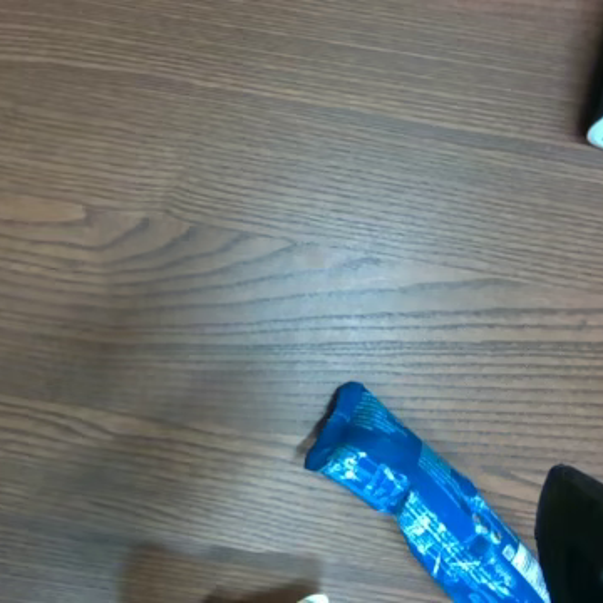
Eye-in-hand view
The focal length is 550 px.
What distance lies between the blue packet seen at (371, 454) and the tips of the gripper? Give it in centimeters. 23.0 cm
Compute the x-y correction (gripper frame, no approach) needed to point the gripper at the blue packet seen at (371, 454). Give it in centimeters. 7.2 cm to the right; 13.9 cm down
